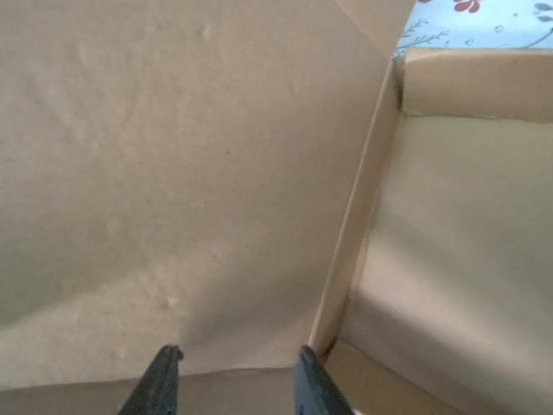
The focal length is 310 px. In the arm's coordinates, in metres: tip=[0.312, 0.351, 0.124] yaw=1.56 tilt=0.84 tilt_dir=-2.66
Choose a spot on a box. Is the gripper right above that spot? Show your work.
Box: at (114, 131)
Going straight down, the gripper lands at: (315, 316)
Offset right in the picture ≈ -0.018 m
Offset up in the picture ≈ 0.062 m
Picture right, in the arm's axes = (cos(yaw), sin(yaw)) = (cos(1.56), sin(1.56)) = (0.011, 1.000)
Picture up, in the arm's axes = (-sin(yaw), cos(yaw)) = (-1.000, 0.011)
Move = offset right · picture right + offset up · picture up = -0.018 · (0.011, 1.000) + 0.062 · (-1.000, 0.011) = (-0.062, -0.017) m
Goal = tip + move = (0.312, 0.351) + (-0.062, -0.017) = (0.250, 0.334) m
Length of the move = √((-0.062)² + (-0.017)²) = 0.064 m
Lined up (within 0.02 m)? 0.064 ≥ 0.02, so no
